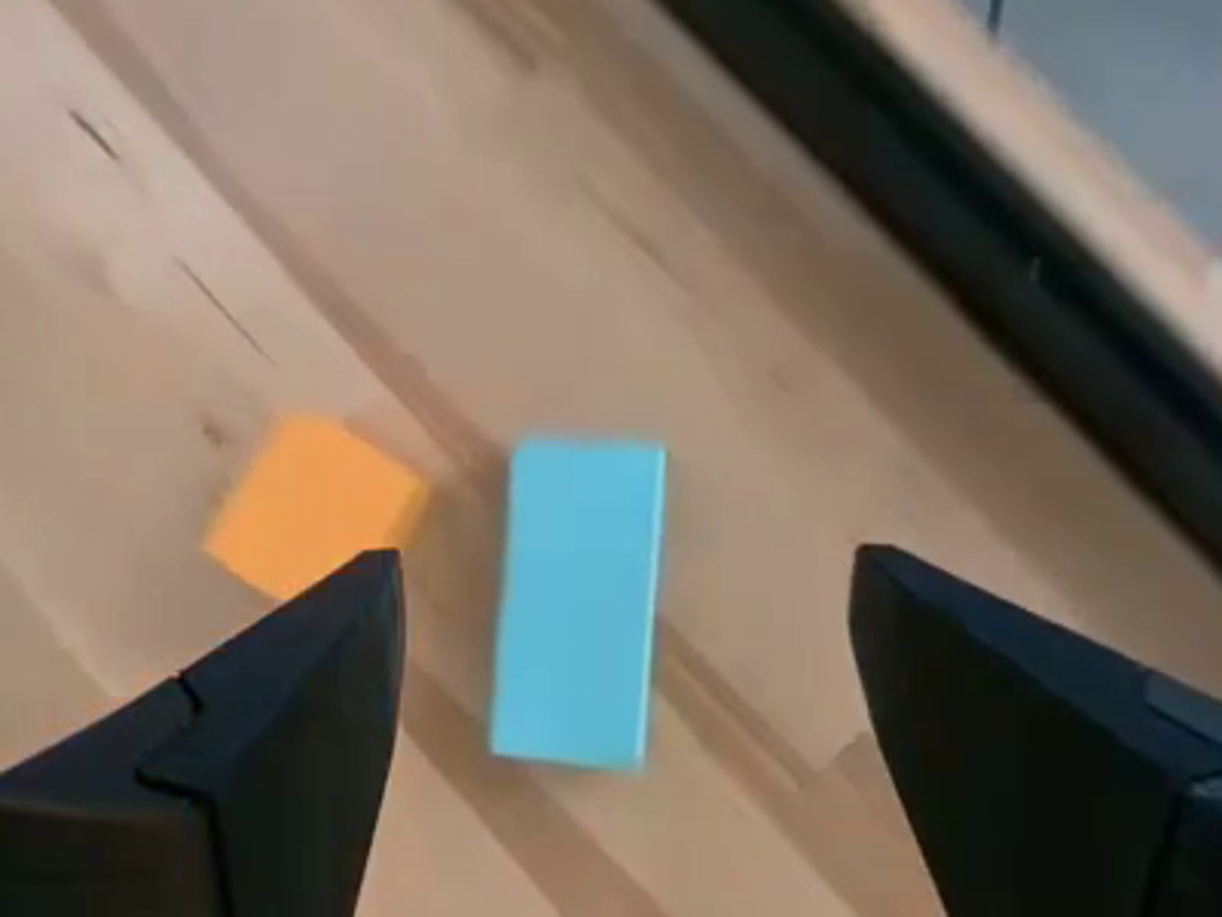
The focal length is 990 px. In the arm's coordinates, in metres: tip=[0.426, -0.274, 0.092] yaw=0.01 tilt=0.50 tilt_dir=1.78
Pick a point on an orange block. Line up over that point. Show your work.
Orange block: pixel (322, 502)
Going straight down, the gripper lands at: (644, 571)
Gap right in the image ≈ -0.058 m
Gap up in the image ≈ 0.013 m
Image right, in the arm's axes = (cos(yaw), sin(yaw)) = (cos(0.01), sin(0.01)) = (1.000, 0.010)
Image up, in the arm's axes = (-sin(yaw), cos(yaw)) = (-0.010, 1.000)
Move = gap right × image right + gap up × image up = -0.058 × (1.000, 0.010) + 0.013 × (-0.010, 1.000) = (-0.058, 0.012) m
Target = tip + move = (0.426, -0.274) + (-0.058, 0.012) = (0.368, -0.262) m
Distance to move = √((-0.058)² + 0.012²) = 0.059 m
Lined up before moving (within 0.02 m)? 0.059 ≥ 0.02, so no
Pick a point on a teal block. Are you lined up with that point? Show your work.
Teal block: pixel (575, 603)
Going straight down, the gripper lands at: (644, 571)
Gap right in the image ≈ -0.013 m
Gap up in the image ≈ -0.006 m
Image right, in the arm's axes = (cos(yaw), sin(yaw)) = (cos(0.01), sin(0.01)) = (1.000, 0.010)
Image up, in the arm's axes = (-sin(yaw), cos(yaw)) = (-0.010, 1.000)
Move = gap right × image right + gap up × image up = -0.013 × (1.000, 0.010) + (-0.006) × (-0.010, 1.000) = (-0.013, -0.006) m
Target = tip + move = (0.426, -0.274) + (-0.013, -0.006) = (0.413, -0.280) m
Distance to move = √((-0.013)² + (-0.006)²) = 0.014 m
Lined up (within 0.02 m)? 0.014 < 0.02, so yes
